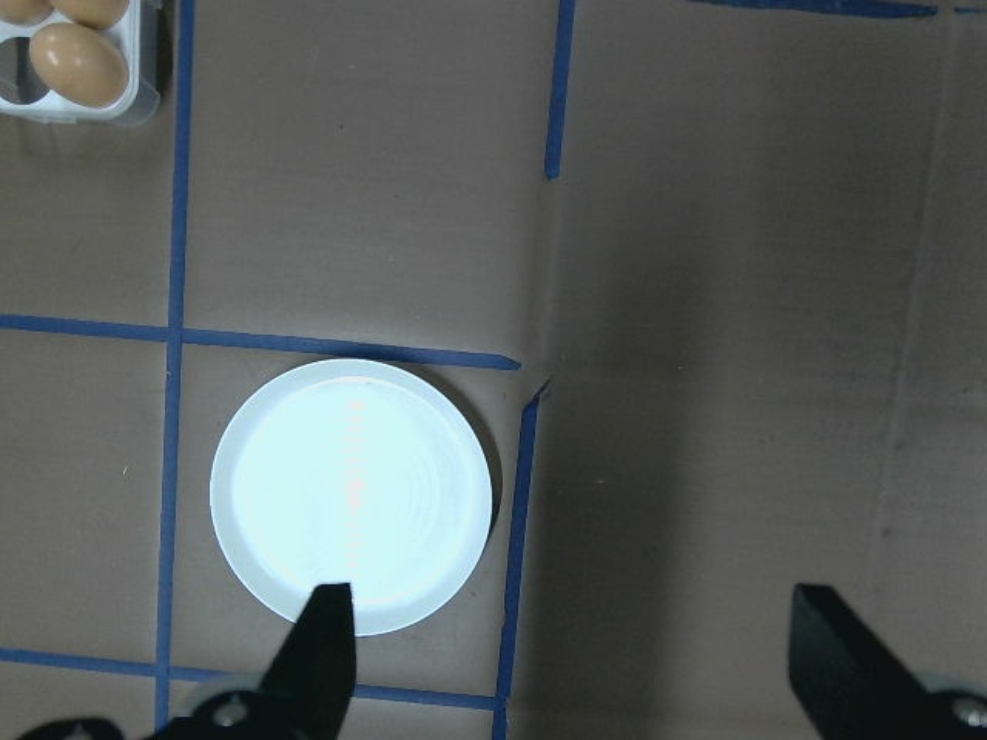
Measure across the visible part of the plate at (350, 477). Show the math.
Actual size: about 18.7 cm
Opposite edges: (213, 463), (488, 525)
Apparent size = sqrt((488 - 213)^2 + (525 - 463)^2) = 282 px
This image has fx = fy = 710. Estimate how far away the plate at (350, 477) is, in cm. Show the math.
Distance from the camera = focal length * actual size / apparent size = 710 * 18.7 / 282 = 47.1 cm
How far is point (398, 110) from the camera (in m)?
0.454
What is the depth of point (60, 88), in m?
0.416
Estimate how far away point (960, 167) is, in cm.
44.6
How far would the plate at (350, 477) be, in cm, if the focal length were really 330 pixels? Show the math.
Distance from the camera = focal length * actual size / apparent size = 330 * 18.7 / 282 = 21.9 cm
